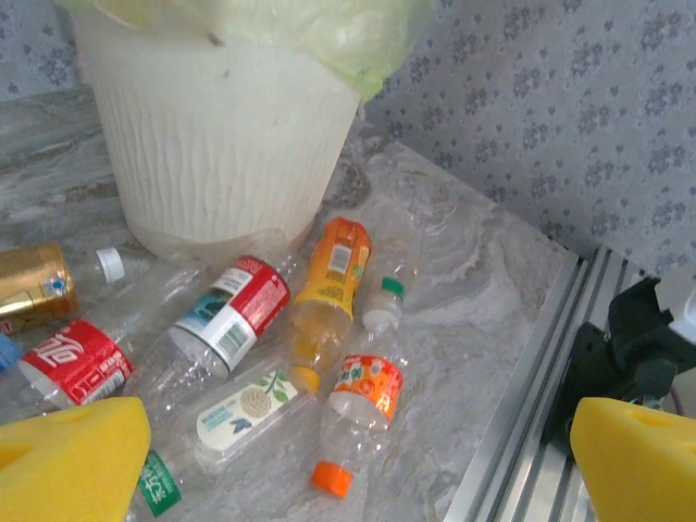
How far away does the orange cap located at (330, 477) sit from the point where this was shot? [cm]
32.7
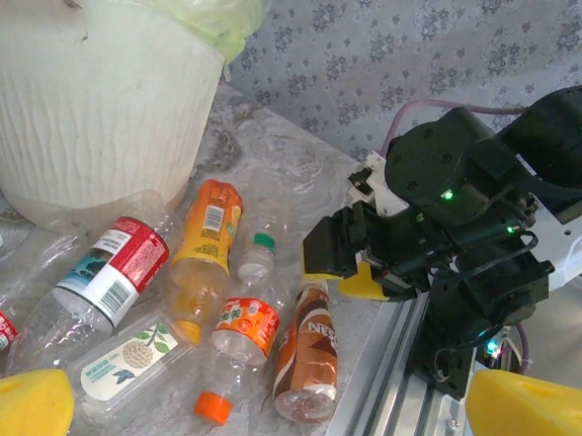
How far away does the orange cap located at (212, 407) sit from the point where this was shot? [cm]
33.5
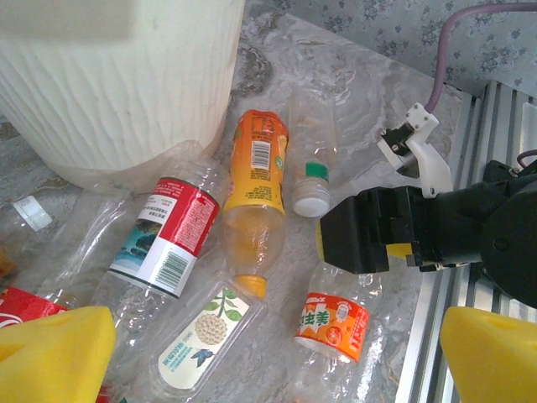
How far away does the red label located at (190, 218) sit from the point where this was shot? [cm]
28.1
